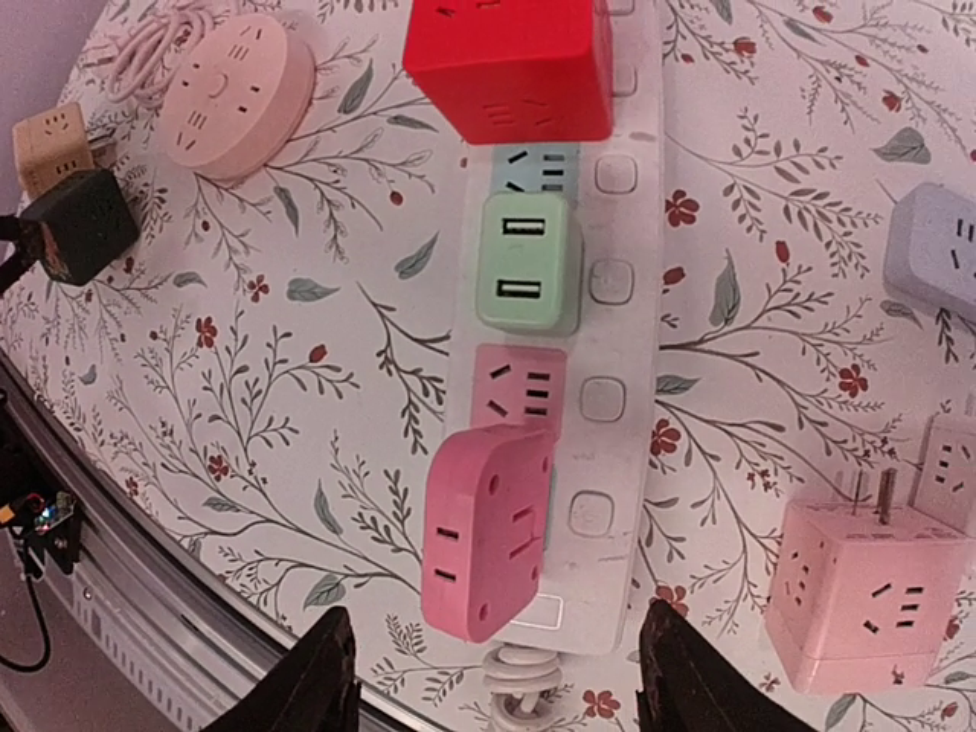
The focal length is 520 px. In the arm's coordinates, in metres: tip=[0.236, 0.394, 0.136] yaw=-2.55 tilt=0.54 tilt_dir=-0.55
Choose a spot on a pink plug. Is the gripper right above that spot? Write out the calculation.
Pink plug: pixel (490, 479)
Spot straight below the gripper: (556, 521)
Gap right in the picture: about -0.012 m
Gap up in the picture: about 0.024 m
Picture right, in the arm's axes = (cos(yaw), sin(yaw)) = (cos(-2.55), sin(-2.55)) = (-0.830, -0.558)
Picture up, in the arm's axes = (-sin(yaw), cos(yaw)) = (0.558, -0.830)
Move = gap right * picture right + gap up * picture up = -0.012 * (-0.830, -0.558) + 0.024 * (0.558, -0.830) = (0.023, -0.013) m
New position = tip + move = (0.236, 0.394) + (0.023, -0.013) = (0.259, 0.381) m
Distance to move = sqrt(0.023^2 + (-0.013)^2) = 0.026 m
Lined up (within 0.02 m)? 0.026 >= 0.02, so no
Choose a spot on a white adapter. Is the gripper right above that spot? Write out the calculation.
White adapter: pixel (931, 258)
Spot straight below the gripper: (556, 521)
Gap right in the picture: about 0.155 m
Gap up in the picture: about 0.093 m
Picture right, in the arm's axes = (cos(yaw), sin(yaw)) = (cos(-2.55), sin(-2.55)) = (-0.830, -0.558)
Picture up, in the arm's axes = (-sin(yaw), cos(yaw)) = (0.558, -0.830)
Move = gap right * picture right + gap up * picture up = 0.155 * (-0.830, -0.558) + 0.093 * (0.558, -0.830) = (-0.077, -0.164) m
New position = tip + move = (0.236, 0.394) + (-0.077, -0.164) = (0.159, 0.230) m
Distance to move = sqrt((-0.077)^2 + (-0.164)^2) = 0.181 m
Lined up (within 0.02 m)? 0.181 >= 0.02, so no
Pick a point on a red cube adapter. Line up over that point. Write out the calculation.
Red cube adapter: pixel (513, 69)
Spot straight below the gripper: (556, 521)
Gap right in the picture: about 0.000 m
Gap up in the picture: about 0.142 m
Picture right, in the arm's axes = (cos(yaw), sin(yaw)) = (cos(-2.55), sin(-2.55)) = (-0.830, -0.558)
Picture up, in the arm's axes = (-sin(yaw), cos(yaw)) = (0.558, -0.830)
Move = gap right * picture right + gap up * picture up = 0.000 * (-0.830, -0.558) + 0.142 * (0.558, -0.830) = (0.079, -0.118) m
New position = tip + move = (0.236, 0.394) + (0.079, -0.118) = (0.315, 0.276) m
Distance to move = sqrt(0.079^2 + (-0.118)^2) = 0.142 m
Lined up before the move (within 0.02 m)? 0.142 >= 0.02, so no
